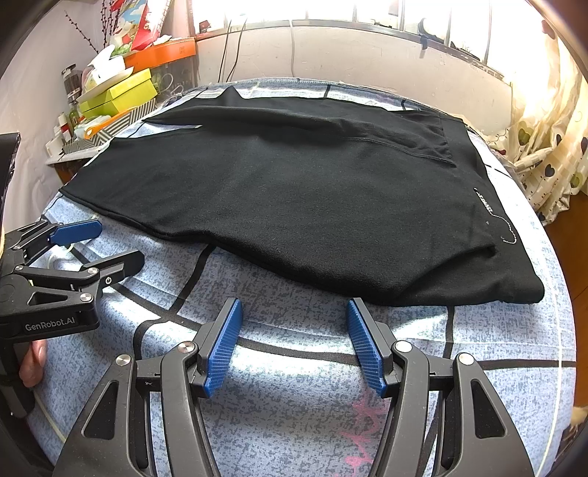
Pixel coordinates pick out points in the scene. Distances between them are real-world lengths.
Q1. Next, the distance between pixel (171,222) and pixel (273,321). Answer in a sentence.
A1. Going straight from pixel (171,222) to pixel (273,321) covers 11.0cm.

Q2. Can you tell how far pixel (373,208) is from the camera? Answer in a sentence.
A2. Measured from the camera, pixel (373,208) is 16.2cm away.

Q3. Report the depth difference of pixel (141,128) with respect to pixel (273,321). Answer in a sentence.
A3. With pixel (273,321) set to zero depth, pixel (141,128) sits at 20.3cm.

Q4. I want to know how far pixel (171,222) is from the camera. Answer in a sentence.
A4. From the lens, pixel (171,222) is about 15.8cm away.

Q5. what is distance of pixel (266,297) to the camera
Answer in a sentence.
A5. Relative to the camera, pixel (266,297) sits at a depth of 12.7cm.

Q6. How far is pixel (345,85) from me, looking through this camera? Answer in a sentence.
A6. The camera is separated from pixel (345,85) by 37.8cm.

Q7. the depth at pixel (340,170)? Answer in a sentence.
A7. The camera sees pixel (340,170) at a depth of 19.6cm.

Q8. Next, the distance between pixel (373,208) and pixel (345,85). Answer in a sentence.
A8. Pixel (373,208) and pixel (345,85) are 38.0cm apart.

